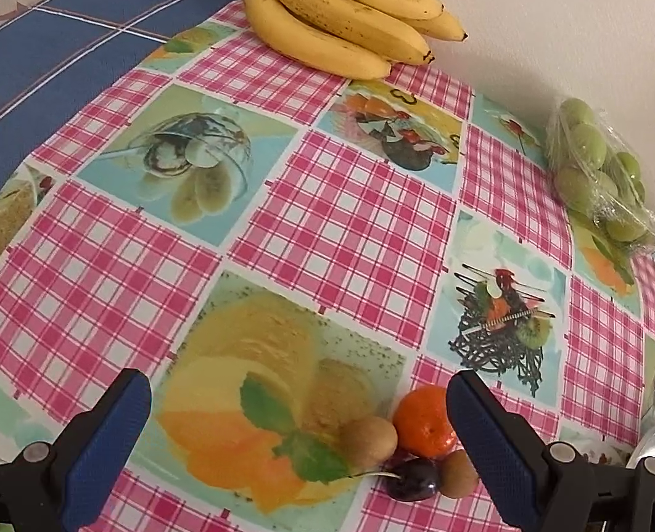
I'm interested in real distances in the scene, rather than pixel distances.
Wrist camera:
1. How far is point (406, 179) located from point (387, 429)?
18 centimeters.
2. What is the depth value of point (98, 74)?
26 centimeters.
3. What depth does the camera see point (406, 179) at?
27 centimeters.
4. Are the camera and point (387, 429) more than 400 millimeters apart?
No.
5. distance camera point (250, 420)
17 centimeters.
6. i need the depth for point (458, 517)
17 centimeters.
